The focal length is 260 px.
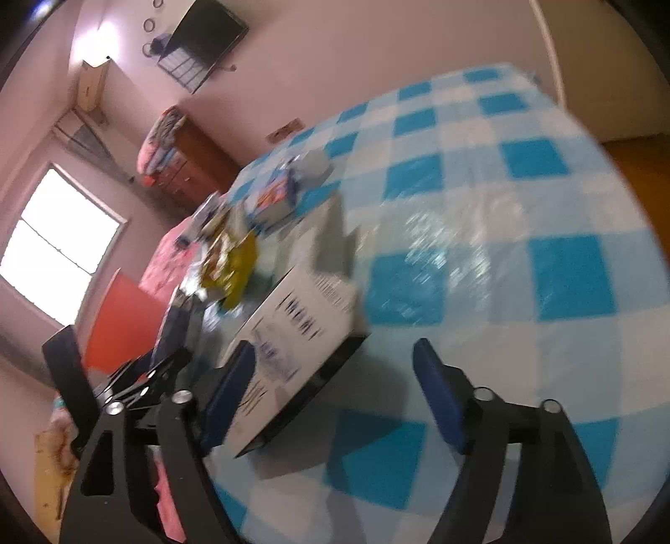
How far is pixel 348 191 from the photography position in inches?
10.68

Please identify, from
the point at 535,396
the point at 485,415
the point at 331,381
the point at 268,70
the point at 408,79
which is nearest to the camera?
the point at 485,415

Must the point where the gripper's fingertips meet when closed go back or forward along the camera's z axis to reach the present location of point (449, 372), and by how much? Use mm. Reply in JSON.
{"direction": "back", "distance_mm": 44}

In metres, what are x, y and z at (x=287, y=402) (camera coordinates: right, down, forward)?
(-0.028, 0.069, 0.128)

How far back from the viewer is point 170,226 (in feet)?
8.18

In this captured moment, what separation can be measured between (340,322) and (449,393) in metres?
0.07

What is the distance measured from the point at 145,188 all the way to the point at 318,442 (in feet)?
10.08

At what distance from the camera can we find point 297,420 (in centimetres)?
16.8

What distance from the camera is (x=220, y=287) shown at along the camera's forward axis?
25.8 centimetres

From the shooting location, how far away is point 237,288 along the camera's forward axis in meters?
0.24

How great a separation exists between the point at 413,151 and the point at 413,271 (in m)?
0.15

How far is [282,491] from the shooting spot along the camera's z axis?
5.51 inches

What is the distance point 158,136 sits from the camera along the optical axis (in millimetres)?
1378

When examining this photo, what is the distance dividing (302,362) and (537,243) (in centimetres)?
16.7

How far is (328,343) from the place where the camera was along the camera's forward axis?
0.13m

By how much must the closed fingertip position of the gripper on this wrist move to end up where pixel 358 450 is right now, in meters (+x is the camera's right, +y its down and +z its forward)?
(0.012, 0.071, 0.005)

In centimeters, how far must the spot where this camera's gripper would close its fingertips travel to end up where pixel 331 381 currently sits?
5.6

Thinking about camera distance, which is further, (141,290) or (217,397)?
(141,290)

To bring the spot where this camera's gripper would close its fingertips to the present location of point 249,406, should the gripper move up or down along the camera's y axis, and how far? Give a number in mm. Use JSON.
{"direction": "down", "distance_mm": 41}

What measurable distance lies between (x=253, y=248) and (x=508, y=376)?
241mm

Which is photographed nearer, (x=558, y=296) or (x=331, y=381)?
(x=558, y=296)

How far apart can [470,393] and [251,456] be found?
0.19 metres

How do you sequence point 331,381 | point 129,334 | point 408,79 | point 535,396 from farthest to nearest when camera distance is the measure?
point 408,79 → point 129,334 → point 331,381 → point 535,396

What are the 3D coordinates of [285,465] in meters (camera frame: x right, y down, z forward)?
(-0.039, 0.139, 0.152)

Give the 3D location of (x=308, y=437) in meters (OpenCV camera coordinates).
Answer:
(-0.021, 0.113, 0.157)

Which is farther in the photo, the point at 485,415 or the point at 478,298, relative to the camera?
the point at 478,298

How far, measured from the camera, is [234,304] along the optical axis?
0.815 ft
